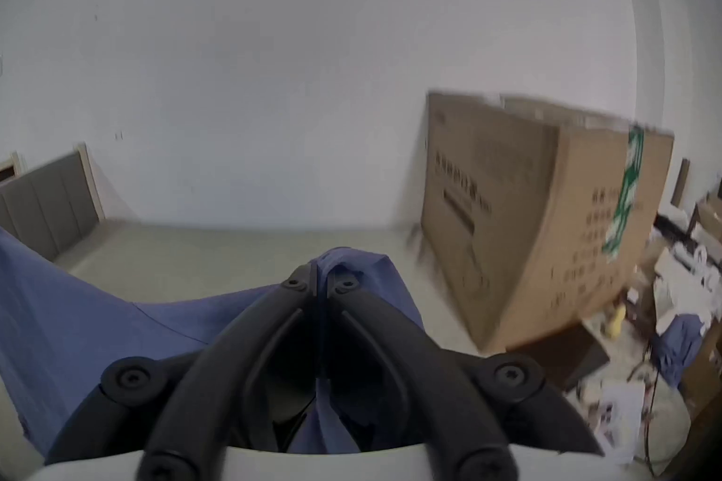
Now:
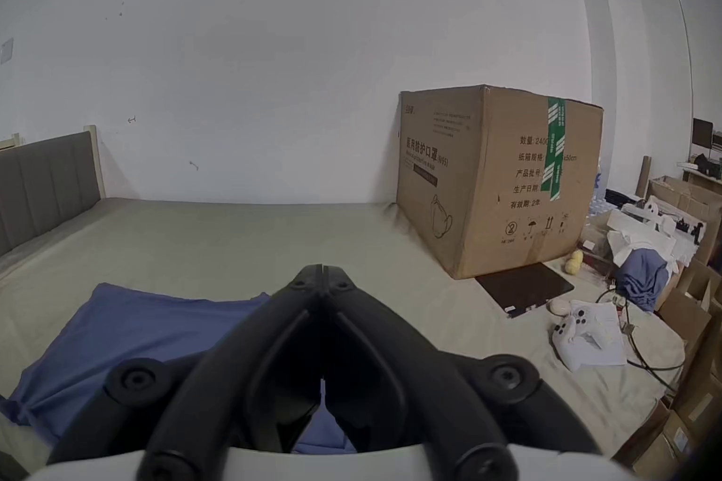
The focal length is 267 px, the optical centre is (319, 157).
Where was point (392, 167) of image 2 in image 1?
[418, 185]
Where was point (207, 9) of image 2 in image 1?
[188, 4]
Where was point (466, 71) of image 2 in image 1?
[509, 67]
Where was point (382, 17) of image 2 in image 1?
out of view
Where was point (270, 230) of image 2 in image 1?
[271, 273]
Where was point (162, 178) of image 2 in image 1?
[158, 199]
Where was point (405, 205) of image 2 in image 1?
[431, 234]
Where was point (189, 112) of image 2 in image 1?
[178, 127]
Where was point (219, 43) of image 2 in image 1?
[204, 44]
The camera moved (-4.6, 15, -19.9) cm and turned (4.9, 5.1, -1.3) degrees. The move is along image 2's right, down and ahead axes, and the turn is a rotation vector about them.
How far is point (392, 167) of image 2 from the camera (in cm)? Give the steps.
Same point in image 1: (418, 185)
Lens distortion: small
With the camera's turn undone = (418, 185) rotated by (-4.9, -5.1, 1.3) degrees = (392, 209)
Parallax in y = 209 - 167 = 42 px
Pixels from centre = 209 - 157 = 52 px
Depth = (focal length · move down - pixels from centre · move ahead) / parallax = (267 · 15 - 52 · (-19.9)) / 42 = (4005 - (-1034.8)) / 42 = 5039.8 / 42 = 120.0 cm
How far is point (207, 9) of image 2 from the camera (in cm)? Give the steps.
Same point in image 1: (188, 4)
Lens distortion: too large to triangulate
Depth by eye ≈ 100.6 cm
